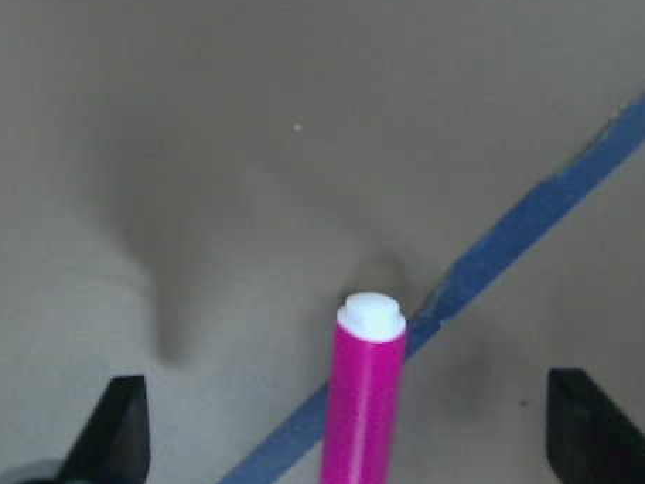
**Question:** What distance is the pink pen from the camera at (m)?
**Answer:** 0.143 m

